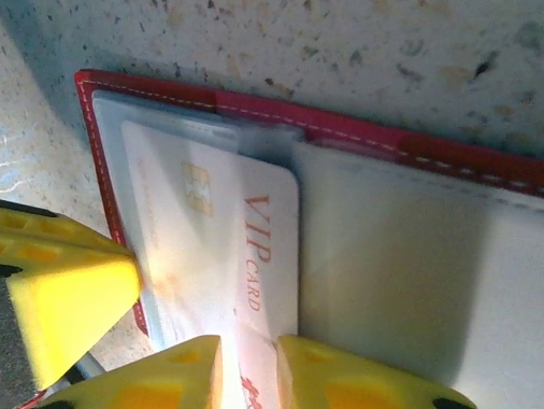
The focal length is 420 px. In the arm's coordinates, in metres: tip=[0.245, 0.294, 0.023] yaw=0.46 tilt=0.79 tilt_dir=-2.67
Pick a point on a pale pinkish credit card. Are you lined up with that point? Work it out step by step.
Pale pinkish credit card: at (220, 228)
Going straight down, the gripper lands at: (263, 346)
Gap right in the picture ≈ -0.013 m
Gap up in the picture ≈ 0.026 m
Picture right, in the arm's axes = (cos(yaw), sin(yaw)) = (cos(0.46), sin(0.46)) = (0.896, 0.444)
Picture up, in the arm's axes = (-sin(yaw), cos(yaw)) = (-0.444, 0.896)
Move = gap right × picture right + gap up × picture up = -0.013 × (0.896, 0.444) + 0.026 × (-0.444, 0.896) = (-0.023, 0.018) m
Target = tip + move = (0.245, 0.294) + (-0.023, 0.018) = (0.222, 0.312) m
Length of the move = √((-0.023)² + 0.018²) = 0.029 m
Lined up (within 0.02 m)? 0.029 ≥ 0.02, so no
